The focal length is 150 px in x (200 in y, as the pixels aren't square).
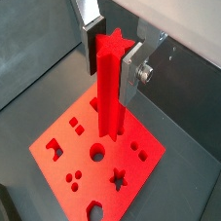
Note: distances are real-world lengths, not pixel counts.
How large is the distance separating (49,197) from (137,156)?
8.78 inches

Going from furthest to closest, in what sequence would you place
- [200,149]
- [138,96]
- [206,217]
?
[138,96] → [200,149] → [206,217]

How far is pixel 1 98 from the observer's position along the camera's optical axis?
1.452 ft

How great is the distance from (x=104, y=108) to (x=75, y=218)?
221mm

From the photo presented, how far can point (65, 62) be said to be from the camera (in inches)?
21.39

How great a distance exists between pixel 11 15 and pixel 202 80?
0.507m

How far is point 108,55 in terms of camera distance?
0.119 meters

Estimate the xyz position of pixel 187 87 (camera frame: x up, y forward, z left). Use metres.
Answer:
(0.039, 0.366, -0.181)

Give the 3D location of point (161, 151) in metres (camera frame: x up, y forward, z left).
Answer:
(-0.071, 0.357, -0.117)

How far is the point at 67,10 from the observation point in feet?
1.764

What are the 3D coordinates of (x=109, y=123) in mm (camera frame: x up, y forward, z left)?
(-11, 172, 1)

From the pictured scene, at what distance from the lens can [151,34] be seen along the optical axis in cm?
9.8

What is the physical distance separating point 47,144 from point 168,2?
354 mm

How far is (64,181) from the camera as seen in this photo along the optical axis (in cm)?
32.2

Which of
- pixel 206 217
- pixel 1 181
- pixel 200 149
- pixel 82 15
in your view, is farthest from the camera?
pixel 200 149

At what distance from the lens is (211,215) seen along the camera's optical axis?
0.328 metres

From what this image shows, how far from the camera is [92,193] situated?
31.4 cm

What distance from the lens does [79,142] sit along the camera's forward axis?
361mm

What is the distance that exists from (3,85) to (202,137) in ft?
1.883

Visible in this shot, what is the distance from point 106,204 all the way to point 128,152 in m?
0.097

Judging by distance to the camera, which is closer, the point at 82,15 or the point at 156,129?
the point at 82,15

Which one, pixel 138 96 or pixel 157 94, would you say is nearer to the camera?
pixel 157 94

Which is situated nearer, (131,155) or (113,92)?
(113,92)
